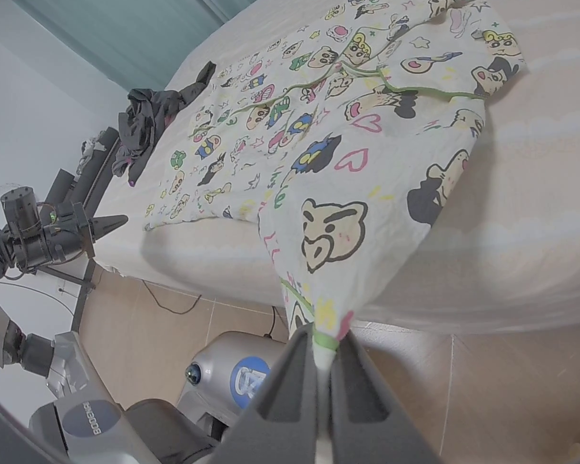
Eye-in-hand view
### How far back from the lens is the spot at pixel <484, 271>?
Approx. 13.5 centimeters

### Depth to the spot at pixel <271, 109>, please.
Approx. 32.9 centimeters

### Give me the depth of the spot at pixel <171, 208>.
Approx. 42.7 centimeters

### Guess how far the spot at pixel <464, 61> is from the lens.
Approx. 14.3 centimeters

